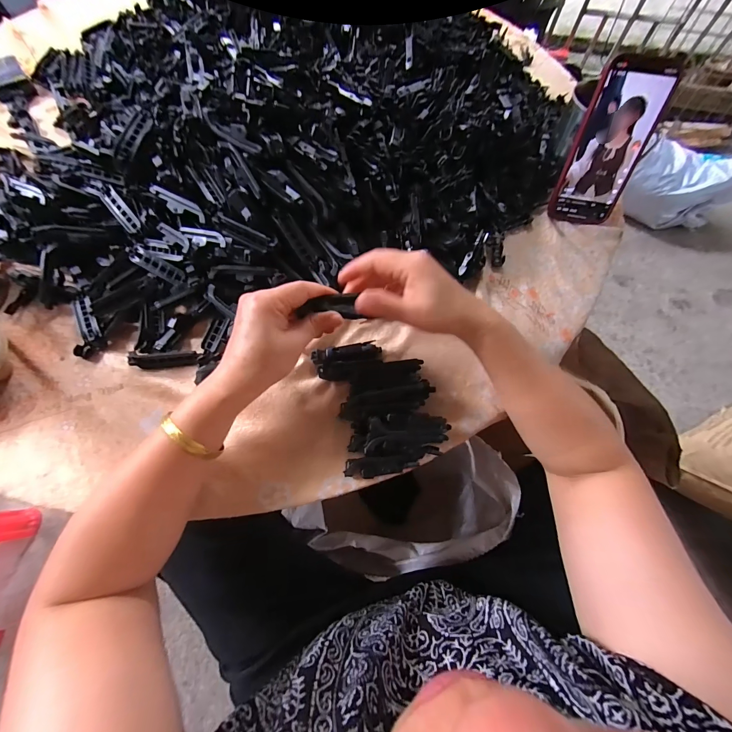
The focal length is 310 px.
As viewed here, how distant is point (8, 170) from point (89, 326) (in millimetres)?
280

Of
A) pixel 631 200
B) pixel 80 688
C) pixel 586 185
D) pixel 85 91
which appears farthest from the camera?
pixel 631 200

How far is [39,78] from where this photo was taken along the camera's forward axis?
1.676 ft

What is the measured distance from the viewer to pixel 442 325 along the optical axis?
25.9cm

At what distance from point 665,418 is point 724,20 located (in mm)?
1474

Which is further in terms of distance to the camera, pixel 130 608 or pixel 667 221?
pixel 667 221

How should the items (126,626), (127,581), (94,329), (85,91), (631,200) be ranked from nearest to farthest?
1. (126,626)
2. (127,581)
3. (94,329)
4. (85,91)
5. (631,200)

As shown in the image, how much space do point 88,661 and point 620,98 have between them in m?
0.664

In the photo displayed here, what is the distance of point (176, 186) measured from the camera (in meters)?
0.335

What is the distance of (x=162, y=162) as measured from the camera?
33.2 centimetres

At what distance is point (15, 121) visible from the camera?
479mm

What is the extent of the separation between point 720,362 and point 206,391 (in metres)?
1.458

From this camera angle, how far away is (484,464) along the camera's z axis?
54.0 cm

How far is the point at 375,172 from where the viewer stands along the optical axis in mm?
341

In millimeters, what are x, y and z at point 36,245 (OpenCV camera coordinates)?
(-384, -141, 362)

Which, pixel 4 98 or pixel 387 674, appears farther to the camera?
pixel 4 98

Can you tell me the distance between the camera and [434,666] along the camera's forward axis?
0.828 ft

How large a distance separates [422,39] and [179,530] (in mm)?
639

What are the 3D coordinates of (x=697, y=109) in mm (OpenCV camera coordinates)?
(1217, -940, 1140)

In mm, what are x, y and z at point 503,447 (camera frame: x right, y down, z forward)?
(224, 133, 506)

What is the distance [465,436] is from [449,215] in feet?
0.802

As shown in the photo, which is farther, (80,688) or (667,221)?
(667,221)

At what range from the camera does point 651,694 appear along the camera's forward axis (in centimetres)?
17.5
